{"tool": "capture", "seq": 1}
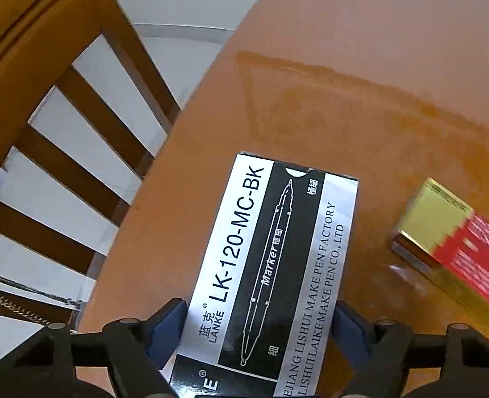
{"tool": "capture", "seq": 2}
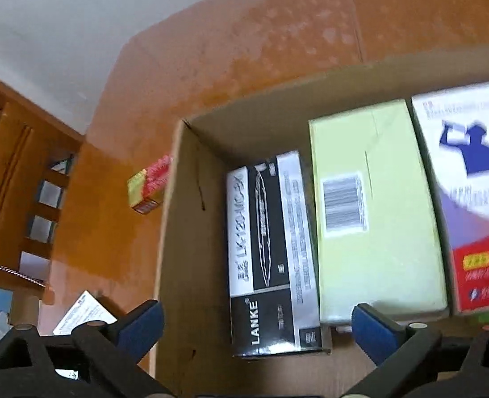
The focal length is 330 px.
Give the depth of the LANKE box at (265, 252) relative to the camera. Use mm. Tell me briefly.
Looks like 217 millimetres.
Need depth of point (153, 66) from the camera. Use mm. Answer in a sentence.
The camera is 520 millimetres from point (153, 66).
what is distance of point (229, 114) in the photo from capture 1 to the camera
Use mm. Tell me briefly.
220 millimetres.
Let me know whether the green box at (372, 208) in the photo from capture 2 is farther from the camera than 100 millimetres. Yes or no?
Yes
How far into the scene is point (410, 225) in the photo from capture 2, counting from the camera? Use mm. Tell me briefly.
Somewhere near 150 millimetres.
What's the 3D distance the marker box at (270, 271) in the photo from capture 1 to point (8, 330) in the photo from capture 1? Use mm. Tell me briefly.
approx 1323 millimetres
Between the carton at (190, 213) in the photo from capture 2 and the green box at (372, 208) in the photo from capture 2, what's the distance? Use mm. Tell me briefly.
About 118 millimetres apart.
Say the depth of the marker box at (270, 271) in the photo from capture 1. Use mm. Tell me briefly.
Around 125 millimetres.
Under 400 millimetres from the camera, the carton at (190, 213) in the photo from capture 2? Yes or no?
Yes
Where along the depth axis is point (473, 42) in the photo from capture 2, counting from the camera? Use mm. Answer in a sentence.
It's 253 millimetres away.
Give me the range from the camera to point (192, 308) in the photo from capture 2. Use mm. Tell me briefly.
Around 199 millimetres.
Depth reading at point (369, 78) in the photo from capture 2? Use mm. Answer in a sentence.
The depth is 179 millimetres.
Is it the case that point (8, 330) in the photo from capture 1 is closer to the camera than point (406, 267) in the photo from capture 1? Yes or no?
No
